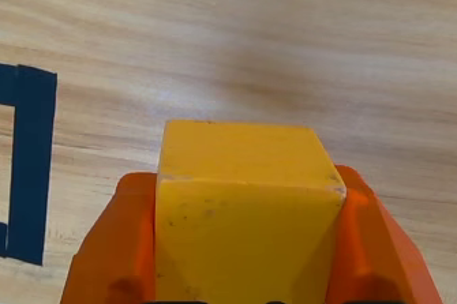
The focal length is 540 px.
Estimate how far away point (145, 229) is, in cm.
12.1
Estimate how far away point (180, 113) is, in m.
0.253
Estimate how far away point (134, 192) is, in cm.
13.3
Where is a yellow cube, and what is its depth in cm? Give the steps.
Location: (250, 195)
Opposite edges: (156, 217), (333, 226)
Apparent size = √((333 − 156)² + (226 − 217)²) = 177 px
Physical size ≈ 4.1 cm
Distance = focal length × physical size / apparent size = 540 × 4.1 / 177 = 12.5 cm
